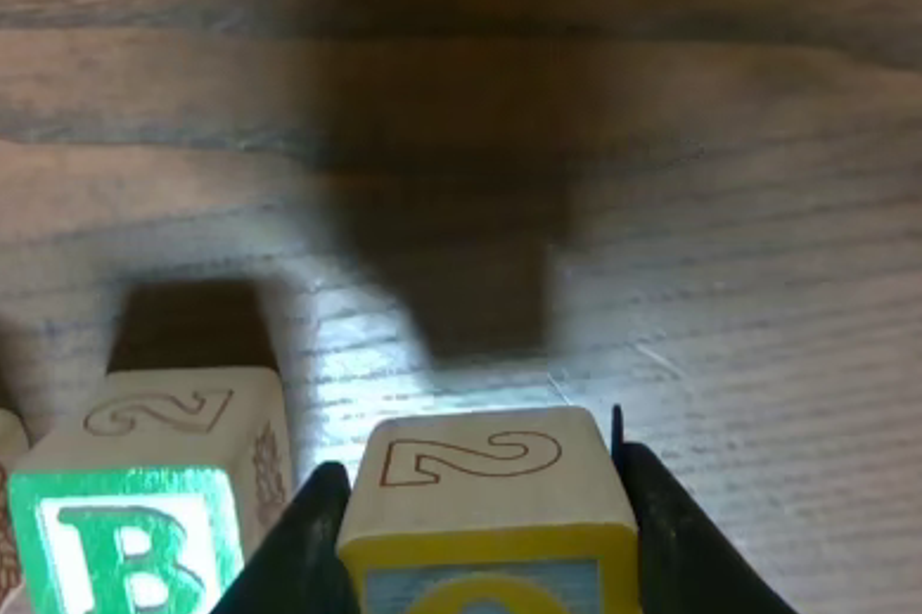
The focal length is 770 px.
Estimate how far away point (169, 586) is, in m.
0.10
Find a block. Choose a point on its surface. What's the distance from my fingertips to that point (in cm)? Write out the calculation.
Where the fingertips would meet: pixel (462, 525), depth: about 9.5 cm
Block: pixel (489, 541), depth: about 7.6 cm
Forward = object depth - fingertip depth = 7.6 - 9.5 = -1.9 cm
Right of the fingertips: about 0.3 cm
Down from the fingertips: about -0.5 cm
Total distance = sqrt(forward^2 + right^2 + down^2) = sqrt((-1.9)^2 + 0.3^2 + (-0.5)^2) = 2.0 cm
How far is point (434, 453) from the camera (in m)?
0.09
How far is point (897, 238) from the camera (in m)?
0.12
